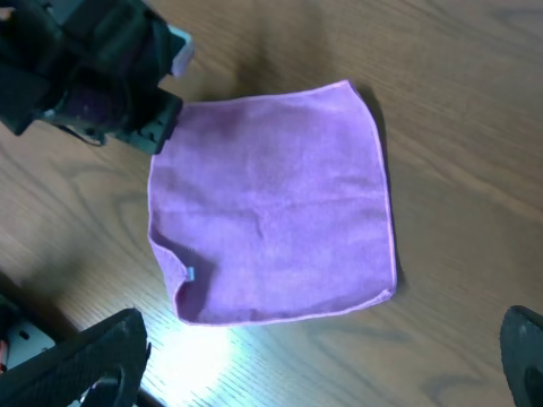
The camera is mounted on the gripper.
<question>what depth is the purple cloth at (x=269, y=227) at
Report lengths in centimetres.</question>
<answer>In this image, the depth of the purple cloth at (x=269, y=227) is roughly 44.7 cm.</answer>
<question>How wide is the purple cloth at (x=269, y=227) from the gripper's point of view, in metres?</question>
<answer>The span of the purple cloth at (x=269, y=227) from edge to edge is 0.303 m.</answer>
